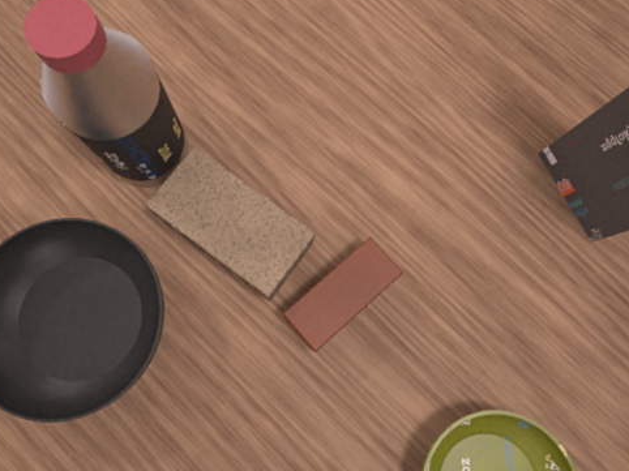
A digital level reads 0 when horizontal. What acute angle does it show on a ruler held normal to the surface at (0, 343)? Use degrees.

48

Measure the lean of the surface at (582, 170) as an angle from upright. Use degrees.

0

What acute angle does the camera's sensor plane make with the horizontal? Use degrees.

12

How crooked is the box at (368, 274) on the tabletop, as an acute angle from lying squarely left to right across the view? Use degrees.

41

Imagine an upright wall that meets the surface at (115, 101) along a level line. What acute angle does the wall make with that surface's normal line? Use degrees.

63

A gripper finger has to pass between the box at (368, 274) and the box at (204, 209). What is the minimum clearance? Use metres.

0.012

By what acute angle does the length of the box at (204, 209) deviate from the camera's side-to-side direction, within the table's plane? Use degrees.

36

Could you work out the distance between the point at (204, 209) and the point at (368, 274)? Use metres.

0.107

